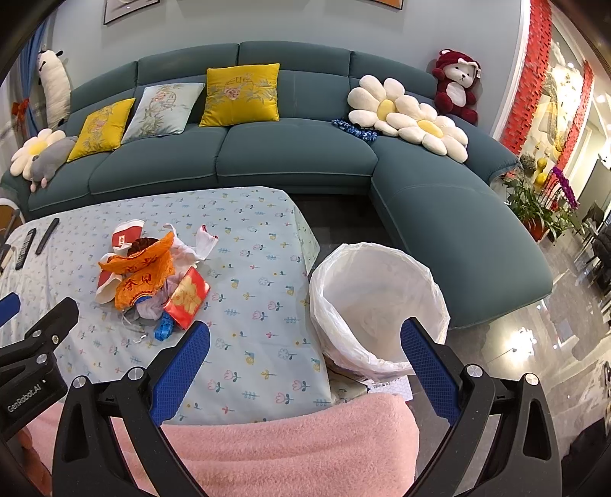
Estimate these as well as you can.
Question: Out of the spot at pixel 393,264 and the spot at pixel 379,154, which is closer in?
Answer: the spot at pixel 393,264

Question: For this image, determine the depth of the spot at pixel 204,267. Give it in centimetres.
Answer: about 41.6 centimetres

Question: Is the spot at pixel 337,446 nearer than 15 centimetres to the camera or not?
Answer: nope

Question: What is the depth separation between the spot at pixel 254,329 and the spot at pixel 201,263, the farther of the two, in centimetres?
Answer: about 7.1 centimetres

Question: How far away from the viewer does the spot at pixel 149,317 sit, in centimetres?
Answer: about 31.2 centimetres

